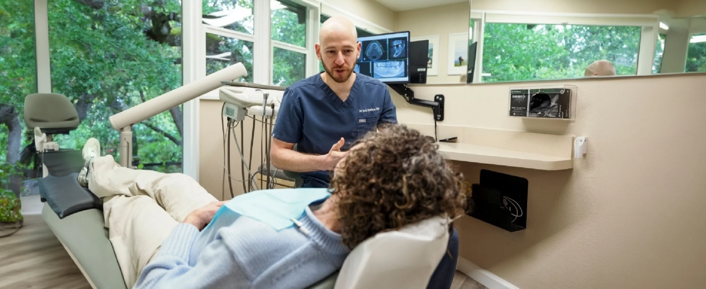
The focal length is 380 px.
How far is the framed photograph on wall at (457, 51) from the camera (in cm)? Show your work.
Opposite edges: (458, 32), (457, 75)
Real size ~ 27.5 cm
Size in pixels = sqrt((458 - 457)**2 + (75 - 32)**2) = 43 px
Depth = focal length * real size / size in pixels = 380 * 27.5 / 43 = 243.0 cm
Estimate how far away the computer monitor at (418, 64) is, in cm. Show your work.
Opposite edges: (418, 40), (418, 83)
Real size ~ 29.2 cm
Size in pixels = 83 - 40 = 43 px
Depth = focal length * real size / size in pixels = 380 * 29.2 / 43 = 258.0 cm
